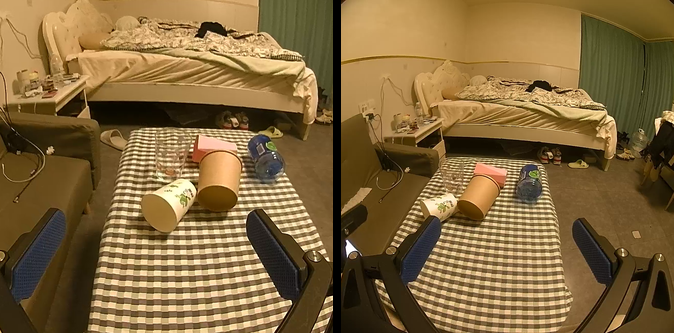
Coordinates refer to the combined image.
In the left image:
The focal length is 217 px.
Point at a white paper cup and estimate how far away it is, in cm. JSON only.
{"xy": [169, 204], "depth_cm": 31.7}
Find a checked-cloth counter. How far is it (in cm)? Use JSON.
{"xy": [192, 276], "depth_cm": 27.4}
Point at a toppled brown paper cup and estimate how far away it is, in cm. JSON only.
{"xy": [219, 180], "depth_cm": 34.9}
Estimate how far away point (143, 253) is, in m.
0.309
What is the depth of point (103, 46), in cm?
152.2
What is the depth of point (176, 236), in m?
0.338
